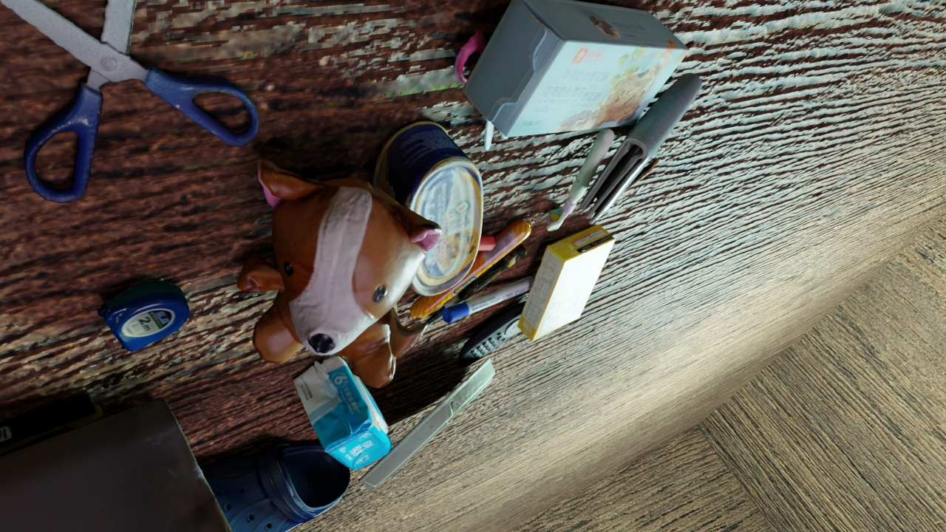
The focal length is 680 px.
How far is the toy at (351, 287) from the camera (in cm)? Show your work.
Edges: (357, 179), (317, 355)
Real size ≈ 12.8 cm
Apparent size = √((357 - 317)² + (355 - 179)²) = 180 px
Distance = focal length · real size / apparent size = 680 · 12.8 / 180 = 48.4 cm
